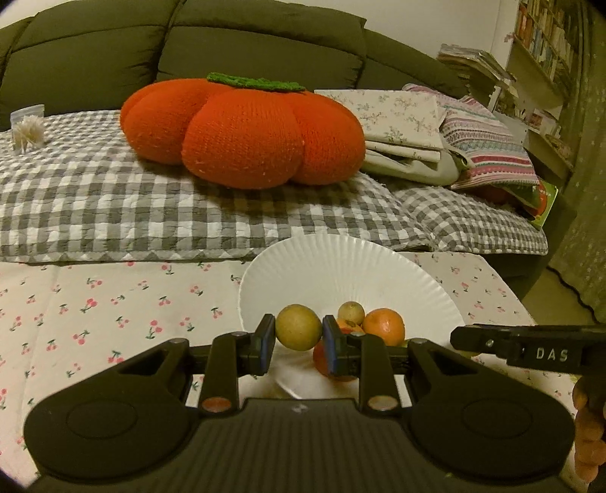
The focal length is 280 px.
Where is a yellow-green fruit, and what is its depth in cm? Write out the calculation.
Pixel: (297, 324)
Edge pixels: (281, 311), (314, 344)
Size in the image = sqrt((314 - 281)^2 + (344 - 311)^2) = 47 px
Real size: about 2.5 cm
Distance = focal length * real size / size in the image = 280 * 2.5 / 47 = 14.9 cm
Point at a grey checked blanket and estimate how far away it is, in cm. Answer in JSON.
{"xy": [80, 199], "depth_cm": 23.4}
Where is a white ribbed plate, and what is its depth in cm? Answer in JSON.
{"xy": [322, 271], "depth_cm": 28.9}
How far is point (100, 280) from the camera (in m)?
0.229
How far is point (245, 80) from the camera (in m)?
0.335
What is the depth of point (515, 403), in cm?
4.6
